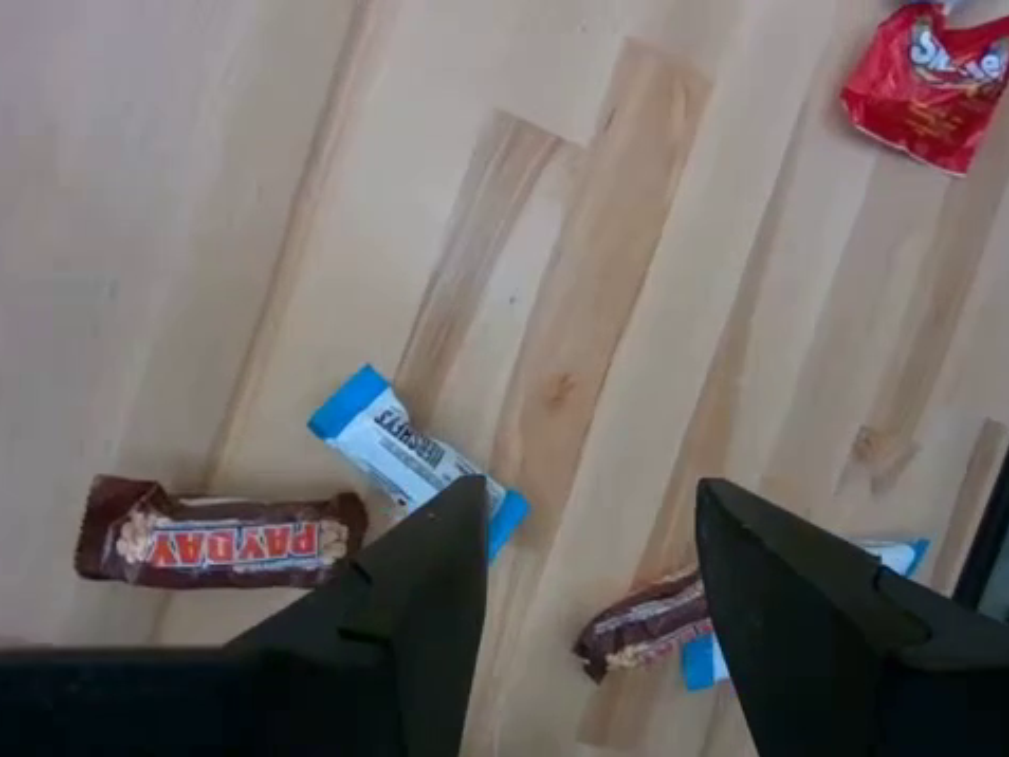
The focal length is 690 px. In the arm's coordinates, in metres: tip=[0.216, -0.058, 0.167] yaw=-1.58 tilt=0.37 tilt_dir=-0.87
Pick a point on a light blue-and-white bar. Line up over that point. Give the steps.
Light blue-and-white bar: at (417, 453)
Going straight down, the gripper lands at: (437, 389)
Offset right in the image ≈ -0.011 m
Offset up in the image ≈ -0.021 m
Image right, in the arm's axes = (cos(yaw), sin(yaw)) = (cos(-1.58), sin(-1.58)) = (-0.009, -1.000)
Image up, in the arm's axes = (-sin(yaw), cos(yaw)) = (1.000, -0.009)
Move = offset right · image right + offset up · image up = -0.011 · (-0.009, -1.000) + (-0.021) · (1.000, -0.009) = (-0.021, 0.011) m
Goal = tip + move = (0.216, -0.058) + (-0.021, 0.011) = (0.195, -0.047) m
Length of the move = √((-0.021)² + 0.011²) = 0.024 m
Lined up before the move (within 0.02 m)? 0.024 ≥ 0.02, so no
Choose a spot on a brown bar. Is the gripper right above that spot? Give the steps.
Brown bar: at (221, 531)
Going straight down, the gripper lands at: (437, 389)
Offset right in the image ≈ -0.081 m
Offset up in the image ≈ -0.045 m
Image right, in the arm's axes = (cos(yaw), sin(yaw)) = (cos(-1.58), sin(-1.58)) = (-0.009, -1.000)
Image up, in the arm's axes = (-sin(yaw), cos(yaw)) = (1.000, -0.009)
Move = offset right · image right + offset up · image up = -0.081 · (-0.009, -1.000) + (-0.045) · (1.000, -0.009) = (-0.044, 0.081) m
Goal = tip + move = (0.216, -0.058) + (-0.044, 0.081) = (0.172, 0.023) m
Length of the move = √((-0.044)² + 0.081²) = 0.092 m
Lined up (within 0.02 m)? 0.092 ≥ 0.02, so no
